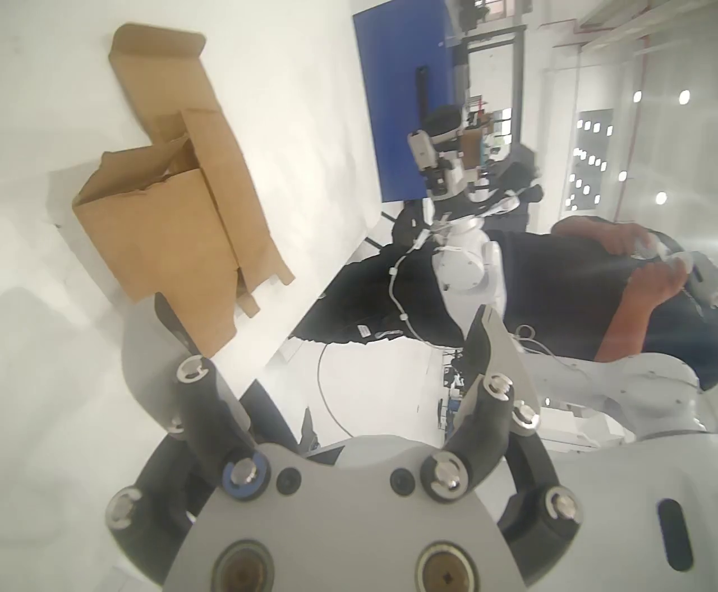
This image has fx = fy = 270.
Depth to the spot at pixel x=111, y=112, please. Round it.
16 cm

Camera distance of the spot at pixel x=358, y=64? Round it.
49 cm

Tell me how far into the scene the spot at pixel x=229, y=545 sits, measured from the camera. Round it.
5 cm

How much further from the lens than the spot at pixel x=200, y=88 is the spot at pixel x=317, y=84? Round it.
16 cm

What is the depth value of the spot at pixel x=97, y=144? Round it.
15 cm

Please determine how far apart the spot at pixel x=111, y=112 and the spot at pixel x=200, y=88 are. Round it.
8 cm

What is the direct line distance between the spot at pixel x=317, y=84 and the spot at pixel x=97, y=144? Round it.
32 cm

